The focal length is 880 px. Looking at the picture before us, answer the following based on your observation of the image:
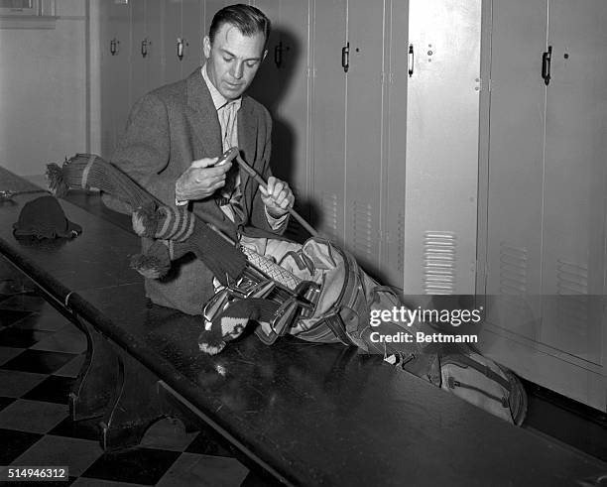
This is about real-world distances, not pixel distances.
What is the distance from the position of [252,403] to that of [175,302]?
785 millimetres

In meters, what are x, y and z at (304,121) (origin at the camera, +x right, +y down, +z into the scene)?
(0.01, -0.71, 5.14)

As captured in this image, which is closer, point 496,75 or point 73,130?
point 496,75

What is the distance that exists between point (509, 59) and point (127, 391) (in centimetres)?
221

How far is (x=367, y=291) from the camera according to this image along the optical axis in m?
2.43

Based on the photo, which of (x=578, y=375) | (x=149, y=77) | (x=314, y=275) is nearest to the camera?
(x=314, y=275)

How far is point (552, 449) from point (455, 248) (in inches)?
101

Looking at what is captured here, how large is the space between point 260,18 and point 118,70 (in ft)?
18.7

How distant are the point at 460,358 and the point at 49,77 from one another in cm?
691

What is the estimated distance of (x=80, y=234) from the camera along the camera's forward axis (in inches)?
158

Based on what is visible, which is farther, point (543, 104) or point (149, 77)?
point (149, 77)

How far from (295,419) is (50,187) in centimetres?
98

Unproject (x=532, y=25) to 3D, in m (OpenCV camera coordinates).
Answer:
(0.98, -0.93, 3.78)

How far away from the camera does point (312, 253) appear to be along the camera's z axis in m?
2.56

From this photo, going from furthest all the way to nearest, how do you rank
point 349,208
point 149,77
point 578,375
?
point 149,77
point 349,208
point 578,375

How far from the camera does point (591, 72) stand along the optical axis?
3518mm

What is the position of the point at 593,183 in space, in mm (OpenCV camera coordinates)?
(1163, -239, 3547)

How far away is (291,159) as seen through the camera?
5.30 metres

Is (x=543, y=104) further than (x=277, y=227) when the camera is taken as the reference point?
Yes

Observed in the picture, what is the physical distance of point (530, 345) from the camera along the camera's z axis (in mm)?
3975

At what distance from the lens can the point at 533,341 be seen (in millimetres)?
3963

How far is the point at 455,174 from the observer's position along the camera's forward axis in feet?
13.8

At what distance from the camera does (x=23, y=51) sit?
325 inches
